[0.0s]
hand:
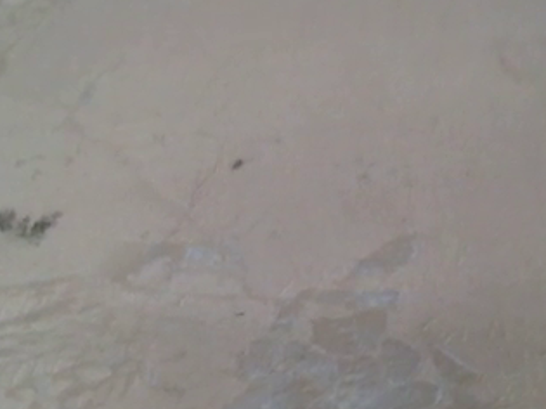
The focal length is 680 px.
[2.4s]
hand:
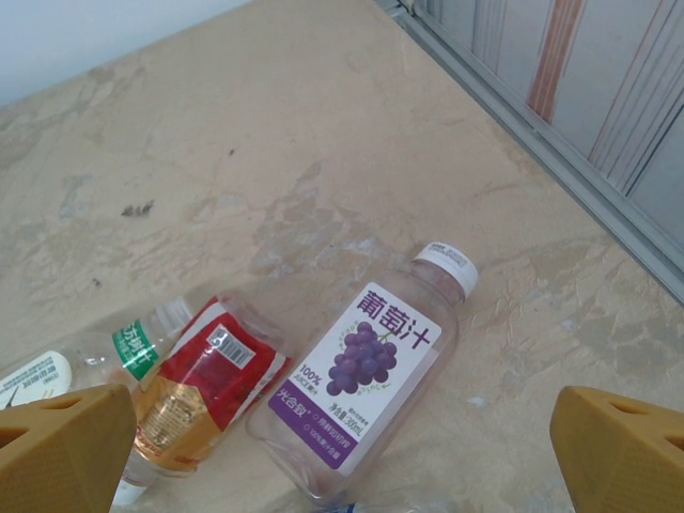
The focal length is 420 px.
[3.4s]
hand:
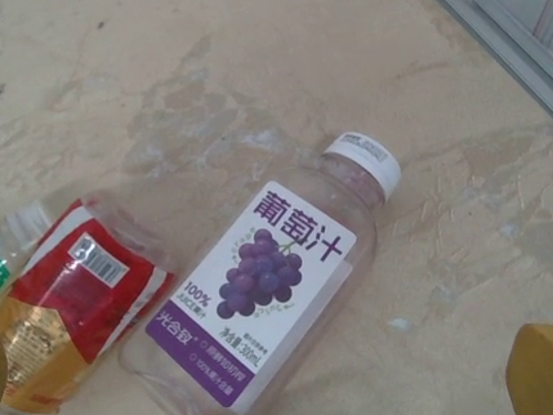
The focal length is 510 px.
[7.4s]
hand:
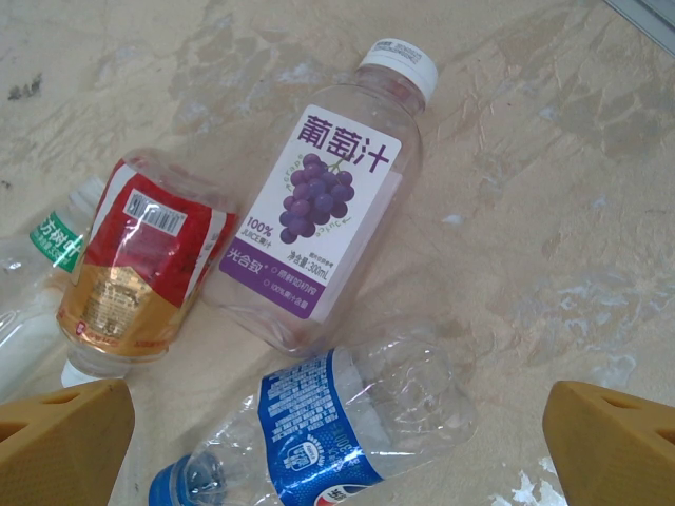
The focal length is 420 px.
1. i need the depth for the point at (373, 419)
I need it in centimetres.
16.5
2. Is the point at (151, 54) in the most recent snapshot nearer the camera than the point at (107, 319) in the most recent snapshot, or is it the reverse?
point at (107, 319) in the most recent snapshot
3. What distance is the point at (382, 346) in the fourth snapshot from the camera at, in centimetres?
17.2
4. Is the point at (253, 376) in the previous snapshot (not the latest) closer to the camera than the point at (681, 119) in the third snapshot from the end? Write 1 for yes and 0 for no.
1
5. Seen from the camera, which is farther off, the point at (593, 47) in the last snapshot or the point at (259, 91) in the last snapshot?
point at (259, 91) in the last snapshot
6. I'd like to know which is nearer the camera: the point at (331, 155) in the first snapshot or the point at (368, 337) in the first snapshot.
point at (368, 337) in the first snapshot
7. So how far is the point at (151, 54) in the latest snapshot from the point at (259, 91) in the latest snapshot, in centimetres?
9.2
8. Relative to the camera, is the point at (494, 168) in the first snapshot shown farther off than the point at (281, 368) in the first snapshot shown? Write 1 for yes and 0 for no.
1
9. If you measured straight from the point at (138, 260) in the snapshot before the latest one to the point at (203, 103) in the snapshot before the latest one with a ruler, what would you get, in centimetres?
14.0
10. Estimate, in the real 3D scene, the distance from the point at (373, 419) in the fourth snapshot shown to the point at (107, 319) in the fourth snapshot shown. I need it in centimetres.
13.2
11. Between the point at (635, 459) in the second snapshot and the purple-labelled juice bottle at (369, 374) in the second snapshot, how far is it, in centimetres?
16.6
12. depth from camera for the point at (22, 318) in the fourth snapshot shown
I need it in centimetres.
21.8
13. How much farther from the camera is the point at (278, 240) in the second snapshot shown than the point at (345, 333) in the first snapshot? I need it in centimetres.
7.8
